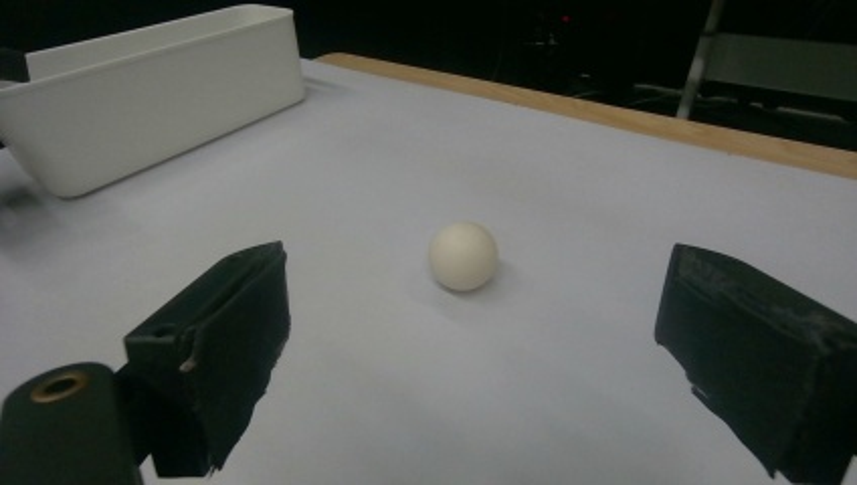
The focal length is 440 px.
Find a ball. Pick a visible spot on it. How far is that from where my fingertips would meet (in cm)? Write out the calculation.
Where the fingertips would meet: pixel (462, 267), depth ≈ 11.2 cm
Ball: pixel (463, 257), depth ≈ 24.0 cm
Ahead = object depth − fingertip depth = 24.0 − 11.2 = 12.8 cm
Right of the fingertips ≈ 1.1 cm
Down from the fingertips ≈ 0.2 cm
Total distance = √(ahead² + right² + down²) = √(12.8² + 1.1² + 0.2²) = 12.8 cm
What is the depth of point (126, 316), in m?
0.265
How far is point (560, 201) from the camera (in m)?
0.331
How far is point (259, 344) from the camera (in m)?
0.079
